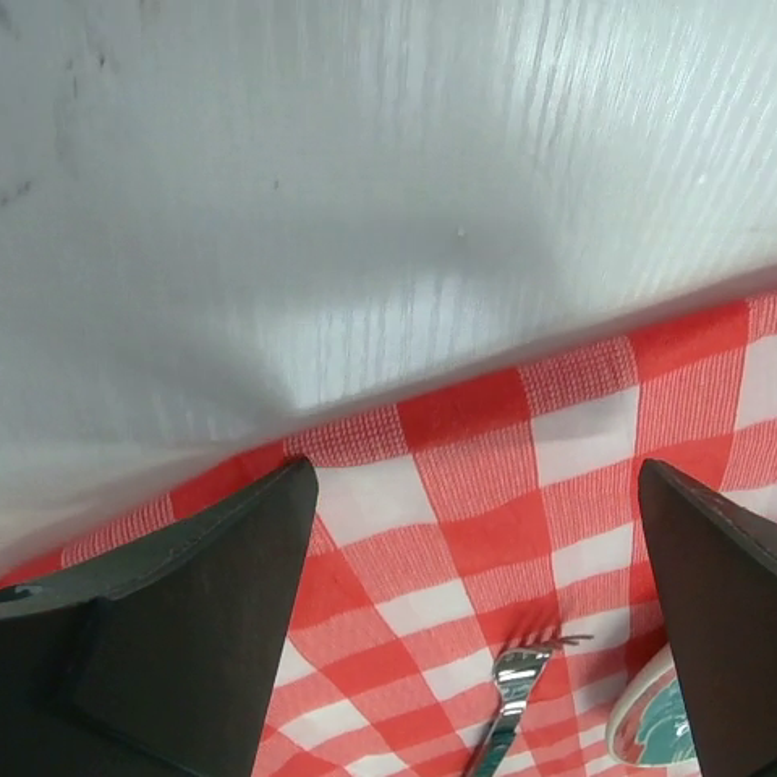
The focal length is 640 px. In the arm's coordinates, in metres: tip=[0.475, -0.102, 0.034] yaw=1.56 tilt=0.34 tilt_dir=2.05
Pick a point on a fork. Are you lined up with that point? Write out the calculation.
Fork: pixel (518, 667)
Spot straight below the gripper: (446, 464)
Error right in the image ≈ 0.029 m
Error up in the image ≈ -0.134 m
Image right, in the arm's axes = (cos(yaw), sin(yaw)) = (cos(1.56), sin(1.56)) = (0.011, 1.000)
Image up, in the arm's axes = (-sin(yaw), cos(yaw)) = (-1.000, 0.011)
Move = error right · image right + error up · image up = 0.029 · (0.011, 1.000) + (-0.134) · (-1.000, 0.011) = (0.134, 0.028) m
Target = tip + move = (0.475, -0.102) + (0.134, 0.028) = (0.609, -0.074) m
Length of the move = √(0.134² + 0.028²) = 0.137 m
Lined up (within 0.02 m)? 0.137 ≥ 0.02, so no
